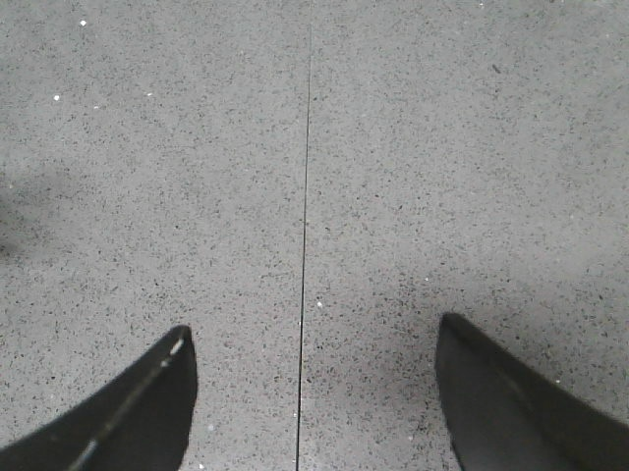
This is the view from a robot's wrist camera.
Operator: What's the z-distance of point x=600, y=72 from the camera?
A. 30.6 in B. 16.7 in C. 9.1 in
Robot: B. 16.7 in
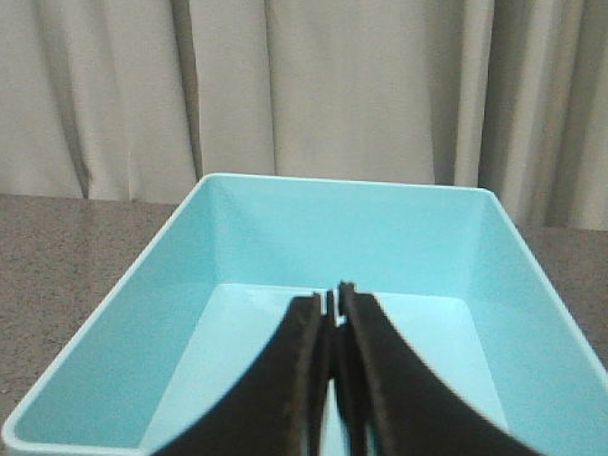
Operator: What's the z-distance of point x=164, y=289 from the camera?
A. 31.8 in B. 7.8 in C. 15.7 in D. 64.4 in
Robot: C. 15.7 in
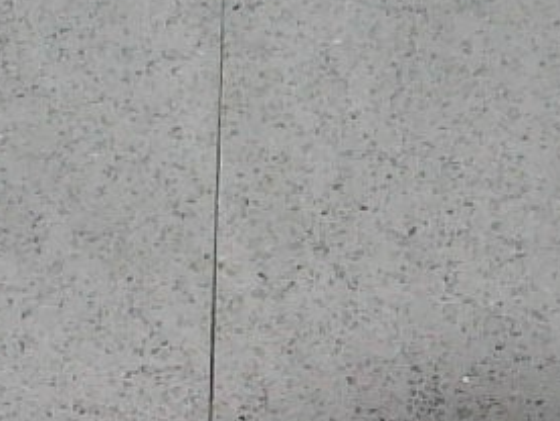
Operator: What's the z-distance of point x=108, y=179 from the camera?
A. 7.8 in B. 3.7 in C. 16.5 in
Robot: C. 16.5 in
